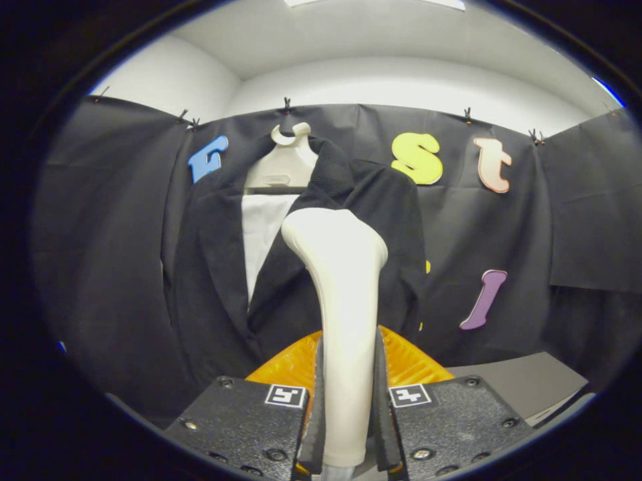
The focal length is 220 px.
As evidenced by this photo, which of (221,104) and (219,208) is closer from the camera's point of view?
(219,208)

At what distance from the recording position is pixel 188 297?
0.296 metres

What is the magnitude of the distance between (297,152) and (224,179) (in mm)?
124

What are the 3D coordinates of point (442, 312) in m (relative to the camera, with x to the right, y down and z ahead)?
(0.415, 0.288, 0.640)

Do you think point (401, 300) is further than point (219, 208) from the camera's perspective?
No

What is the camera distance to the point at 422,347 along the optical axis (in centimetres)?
65.2

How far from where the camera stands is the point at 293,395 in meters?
0.062

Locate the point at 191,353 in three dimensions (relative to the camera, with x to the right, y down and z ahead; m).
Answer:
(-0.239, 0.220, 0.286)

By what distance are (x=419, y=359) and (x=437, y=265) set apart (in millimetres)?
645

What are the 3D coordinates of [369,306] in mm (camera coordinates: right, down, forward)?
(29, 46, 125)

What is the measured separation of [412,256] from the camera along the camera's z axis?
256 mm

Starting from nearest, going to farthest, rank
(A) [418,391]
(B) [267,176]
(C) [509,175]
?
(A) [418,391]
(B) [267,176]
(C) [509,175]

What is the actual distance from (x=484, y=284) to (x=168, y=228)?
141.7 centimetres

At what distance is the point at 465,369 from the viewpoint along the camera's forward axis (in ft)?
1.325

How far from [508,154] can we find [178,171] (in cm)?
155.0

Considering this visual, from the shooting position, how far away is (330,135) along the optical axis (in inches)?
30.01

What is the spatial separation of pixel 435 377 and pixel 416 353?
0.025 m

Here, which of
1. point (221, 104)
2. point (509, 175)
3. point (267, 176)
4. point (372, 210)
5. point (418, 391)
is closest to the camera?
point (418, 391)

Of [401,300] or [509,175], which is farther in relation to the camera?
[509,175]

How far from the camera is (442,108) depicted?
0.674 meters

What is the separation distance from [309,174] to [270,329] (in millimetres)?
246

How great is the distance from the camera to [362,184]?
284mm

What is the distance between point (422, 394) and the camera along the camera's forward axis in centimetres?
5.4
